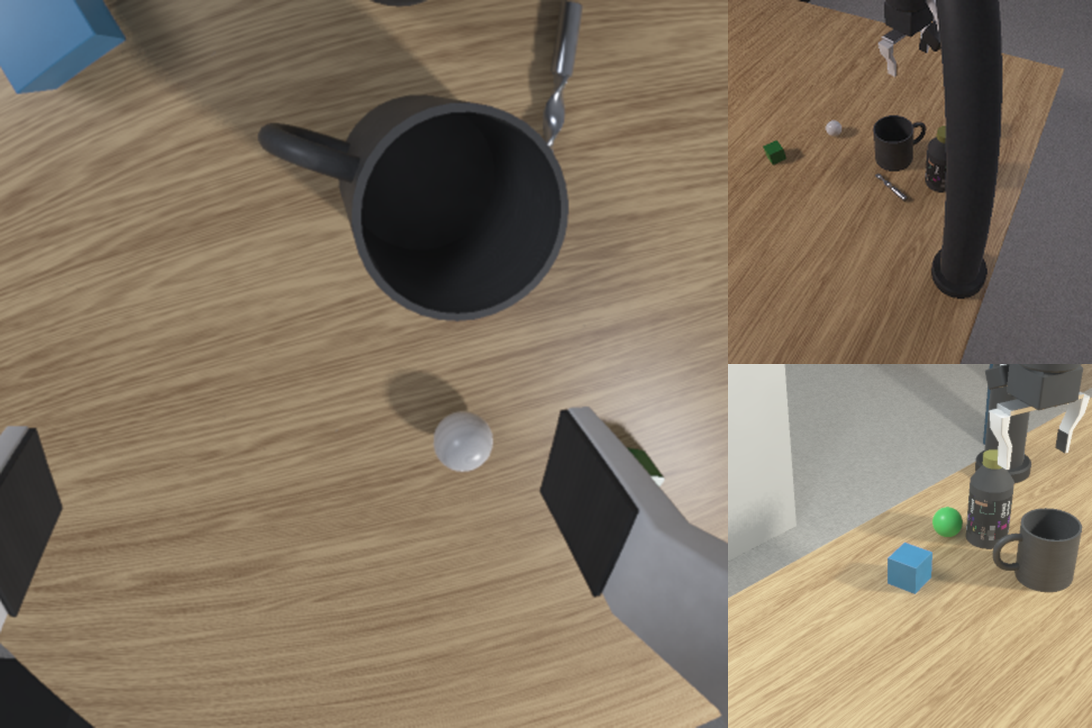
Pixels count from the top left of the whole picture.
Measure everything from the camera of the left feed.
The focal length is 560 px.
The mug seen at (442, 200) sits 20 centimetres from the gripper's fingertips.
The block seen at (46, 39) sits 20 centimetres from the gripper's fingertips.
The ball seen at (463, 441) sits 22 centimetres from the gripper's fingertips.
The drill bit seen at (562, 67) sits 23 centimetres from the gripper's fingertips.
